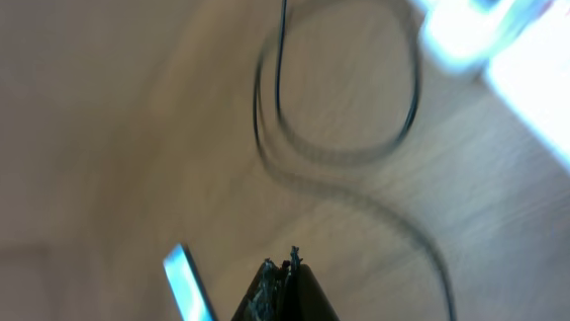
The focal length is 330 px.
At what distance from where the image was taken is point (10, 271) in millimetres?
977

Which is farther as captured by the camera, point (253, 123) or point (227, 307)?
point (227, 307)

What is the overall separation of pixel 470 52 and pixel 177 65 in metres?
0.463

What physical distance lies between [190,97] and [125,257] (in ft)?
1.230

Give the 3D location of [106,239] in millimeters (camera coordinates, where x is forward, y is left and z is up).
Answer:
(738, 398, -176)

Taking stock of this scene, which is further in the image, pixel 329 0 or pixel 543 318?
pixel 329 0

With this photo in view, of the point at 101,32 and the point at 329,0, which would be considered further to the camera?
the point at 101,32

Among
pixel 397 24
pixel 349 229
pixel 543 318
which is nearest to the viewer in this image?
pixel 543 318

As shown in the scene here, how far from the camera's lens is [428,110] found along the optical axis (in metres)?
0.287

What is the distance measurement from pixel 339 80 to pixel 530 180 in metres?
0.194

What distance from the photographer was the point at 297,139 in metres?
0.383

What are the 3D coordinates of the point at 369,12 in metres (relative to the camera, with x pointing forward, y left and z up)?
(0.324, -0.085, 0.147)

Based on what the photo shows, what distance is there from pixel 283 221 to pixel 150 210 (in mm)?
326

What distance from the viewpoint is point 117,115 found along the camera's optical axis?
648 mm

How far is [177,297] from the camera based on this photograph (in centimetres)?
53.4

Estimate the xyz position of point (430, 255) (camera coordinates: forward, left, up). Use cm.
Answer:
(28.6, -12.8, -8.4)

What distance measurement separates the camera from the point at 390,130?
0.310 metres

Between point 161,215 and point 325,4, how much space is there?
1.431ft

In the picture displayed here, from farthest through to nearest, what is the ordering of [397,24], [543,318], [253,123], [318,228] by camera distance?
[253,123], [318,228], [397,24], [543,318]

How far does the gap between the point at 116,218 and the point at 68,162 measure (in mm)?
160

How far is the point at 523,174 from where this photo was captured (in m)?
0.241

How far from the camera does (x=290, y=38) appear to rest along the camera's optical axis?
1.283 ft

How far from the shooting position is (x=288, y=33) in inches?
15.49
